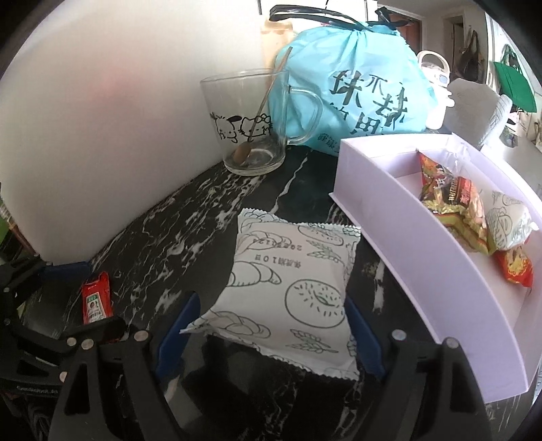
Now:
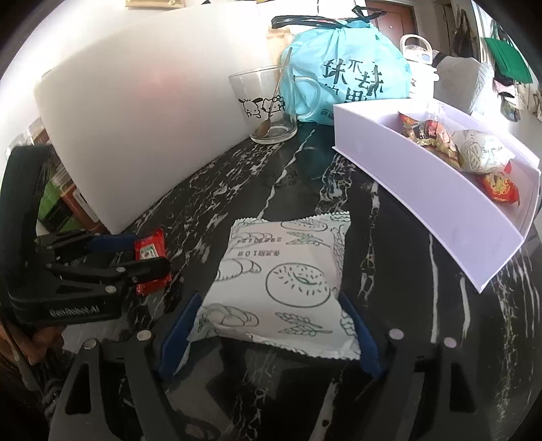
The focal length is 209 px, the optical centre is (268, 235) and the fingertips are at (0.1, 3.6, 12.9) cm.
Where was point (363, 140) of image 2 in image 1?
[373, 199]
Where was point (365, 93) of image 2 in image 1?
[383, 123]
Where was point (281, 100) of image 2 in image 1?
[267, 121]
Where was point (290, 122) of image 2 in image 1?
[276, 146]
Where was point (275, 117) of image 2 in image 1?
[257, 140]
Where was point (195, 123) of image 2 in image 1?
[152, 144]
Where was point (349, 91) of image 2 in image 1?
[362, 117]
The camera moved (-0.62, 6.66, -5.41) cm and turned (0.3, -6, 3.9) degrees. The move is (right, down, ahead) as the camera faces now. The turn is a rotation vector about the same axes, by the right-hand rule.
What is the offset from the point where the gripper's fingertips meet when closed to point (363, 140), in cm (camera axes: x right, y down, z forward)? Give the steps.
Same point in image 1: (373, 199)
Lens distortion: too large to triangulate
Depth by eye ≈ 17.3 cm
Right of the camera ≈ 9.2 cm
Down from the camera ≈ -9.2 cm
Offset = (right, down, depth) - fingertips = (9.2, -9.2, 17.3) - (0.1, 3.6, 12.9) = (9.1, -12.8, 4.4) cm
Between the fingers? no
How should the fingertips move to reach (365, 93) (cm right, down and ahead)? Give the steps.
Same point in image 1: (383, 123)
Lens distortion: too large to triangulate
Depth by eye ≈ 19.7 cm
Right of the camera ≈ 12.2 cm
Down from the camera ≈ -17.8 cm
Offset = (right, down, depth) - fingertips = (12.2, -17.8, 19.7) - (0.1, 3.6, 12.9) = (12.1, -21.4, 6.8) cm
Between the fingers? no
